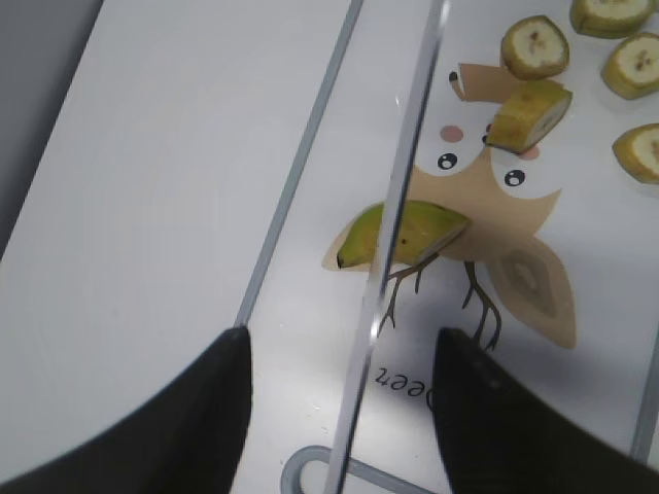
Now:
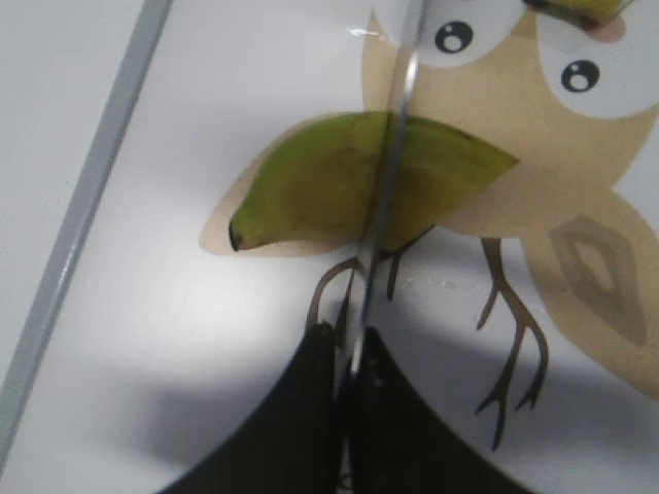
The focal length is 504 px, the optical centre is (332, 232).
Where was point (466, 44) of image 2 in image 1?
[454, 164]
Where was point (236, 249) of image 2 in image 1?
[340, 267]
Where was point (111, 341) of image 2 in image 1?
[280, 312]
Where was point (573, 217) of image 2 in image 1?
[513, 250]
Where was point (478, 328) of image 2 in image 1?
[463, 308]
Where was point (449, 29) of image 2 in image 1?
[444, 157]
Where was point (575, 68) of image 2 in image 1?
[511, 174]
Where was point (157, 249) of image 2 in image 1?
[302, 267]
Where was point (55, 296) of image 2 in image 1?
[255, 290]
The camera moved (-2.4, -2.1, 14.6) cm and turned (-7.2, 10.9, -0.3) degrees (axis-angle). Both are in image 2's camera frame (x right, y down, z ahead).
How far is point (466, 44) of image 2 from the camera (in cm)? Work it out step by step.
Same point in image 1: (454, 164)
Lens distortion: small
With the camera's turn undone = (454, 164) rotated by (7.2, -10.9, 0.3) degrees = (358, 101)
Shift in x = 358 - 466 = -108 px
Pixels from centre = 358 - 332 = 26 px
Depth = (focal length * move right - pixels from centre * move ahead) / shift = (504 * (-2.4) - 26 * 14.6) / (-108) = (-1209.6 - 379.6) / (-108) = -1589.2 / (-108) = 14.7 cm
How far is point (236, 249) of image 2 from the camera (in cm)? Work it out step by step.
Same point in image 1: (340, 267)
Lens distortion: small
With the camera's turn undone = (340, 267) rotated by (7.2, -10.9, 0.3) degrees = (243, 203)
Shift in y = 203 - 249 = -46 px
Pixels from centre = 203 - 232 = -29 px
Depth = (focal length * move down - pixels from centre * move ahead) / shift = (504 * (-2.1) - (-29) * 14.6) / (-46) = (-1058.4 - (-423.4)) / (-46) = -635 / (-46) = 13.8 cm
